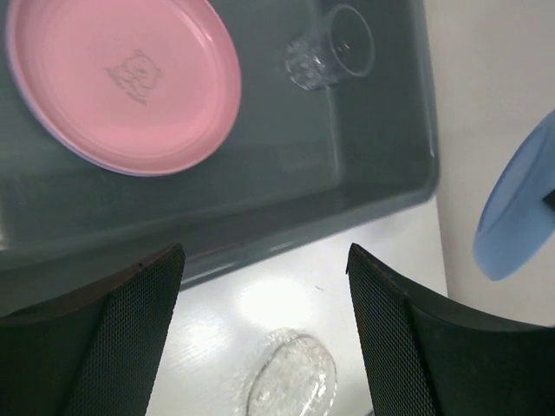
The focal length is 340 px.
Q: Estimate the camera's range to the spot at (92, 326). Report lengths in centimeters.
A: Roughly 7.8 centimeters.
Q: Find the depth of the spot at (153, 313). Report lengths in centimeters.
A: Roughly 11.5 centimeters.
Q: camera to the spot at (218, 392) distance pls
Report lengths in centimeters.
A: Roughly 39.5 centimeters.
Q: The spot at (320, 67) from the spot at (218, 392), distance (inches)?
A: Roughly 16.3 inches.
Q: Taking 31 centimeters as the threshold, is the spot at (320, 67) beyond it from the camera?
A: Yes.
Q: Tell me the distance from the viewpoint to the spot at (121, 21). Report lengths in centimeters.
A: Roughly 31.2 centimeters.
